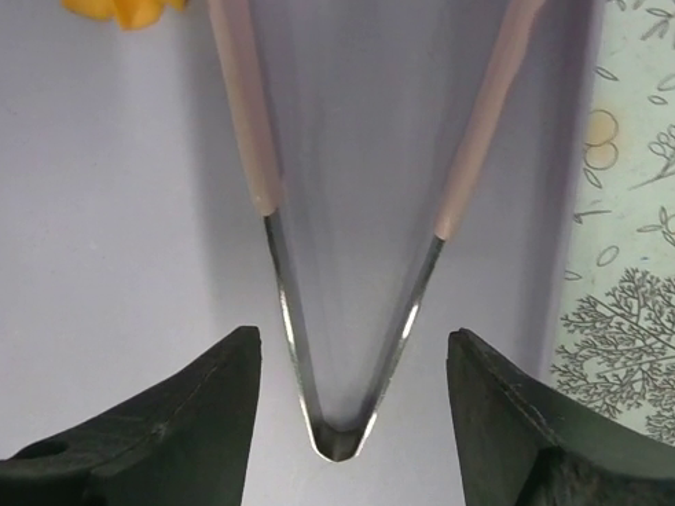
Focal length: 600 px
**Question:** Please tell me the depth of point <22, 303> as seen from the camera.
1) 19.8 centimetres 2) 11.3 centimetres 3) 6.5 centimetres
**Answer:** 1

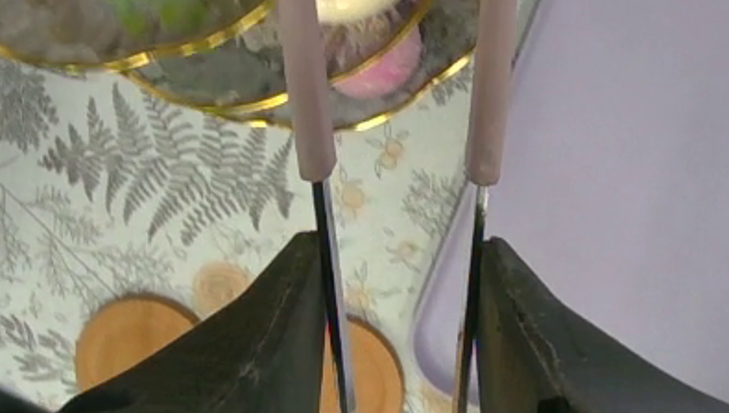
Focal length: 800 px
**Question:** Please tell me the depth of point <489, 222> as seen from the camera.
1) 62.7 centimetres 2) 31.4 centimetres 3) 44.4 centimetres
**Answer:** 3

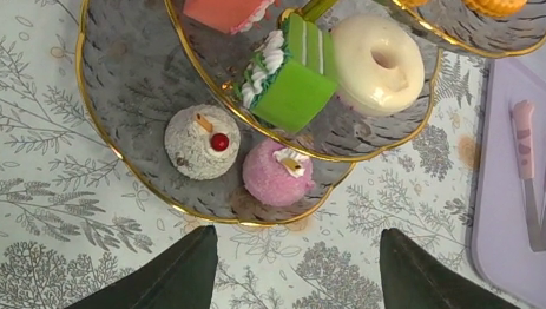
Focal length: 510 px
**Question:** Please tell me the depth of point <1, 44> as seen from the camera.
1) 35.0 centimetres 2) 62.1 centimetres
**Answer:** 1

